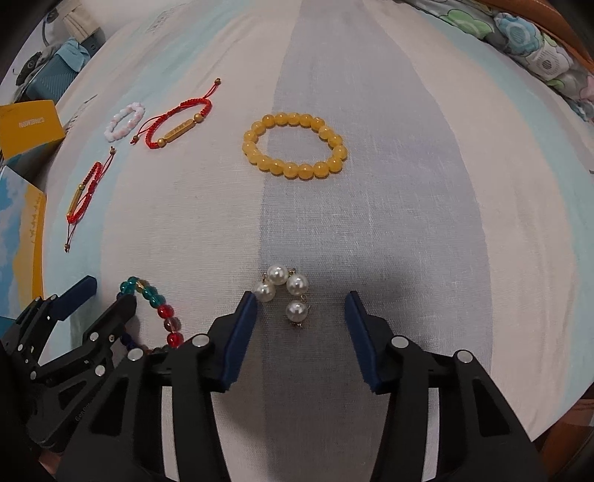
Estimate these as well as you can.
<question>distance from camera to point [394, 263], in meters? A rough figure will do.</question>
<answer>approximately 0.12 m</answer>
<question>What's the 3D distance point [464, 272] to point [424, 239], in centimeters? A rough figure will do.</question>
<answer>approximately 4 cm</answer>
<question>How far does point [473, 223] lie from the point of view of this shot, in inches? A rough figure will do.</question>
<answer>approximately 5 in</answer>
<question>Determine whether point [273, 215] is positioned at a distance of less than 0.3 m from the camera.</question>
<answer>yes</answer>
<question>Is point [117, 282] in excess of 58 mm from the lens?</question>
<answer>yes</answer>
